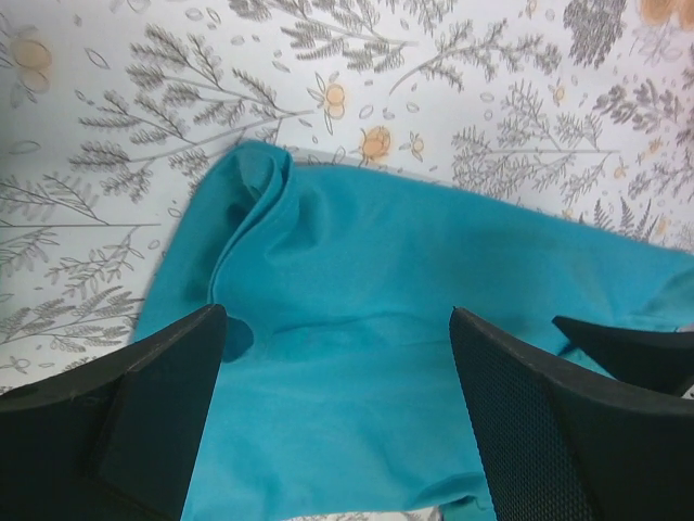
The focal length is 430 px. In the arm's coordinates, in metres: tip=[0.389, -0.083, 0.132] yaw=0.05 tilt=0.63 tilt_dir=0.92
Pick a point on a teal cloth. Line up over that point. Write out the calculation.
Teal cloth: at (338, 268)
Spot straight below the gripper: (262, 234)
Offset right in the picture ≈ 0.051 m
Offset up in the picture ≈ -0.035 m
Picture right, in the arm's axes = (cos(yaw), sin(yaw)) = (cos(0.05), sin(0.05)) = (0.999, 0.050)
Picture up, in the arm's axes = (-sin(yaw), cos(yaw)) = (-0.050, 0.999)
Move = offset right × picture right + offset up × picture up = 0.051 × (0.999, 0.050) + (-0.035) × (-0.050, 0.999) = (0.053, -0.032) m
Goal = tip + move = (0.389, -0.083) + (0.053, -0.032) = (0.442, -0.115) m
Distance to move = √(0.053² + (-0.032)²) = 0.062 m
Already lined up (within 0.02 m)? 0.062 ≥ 0.02, so no
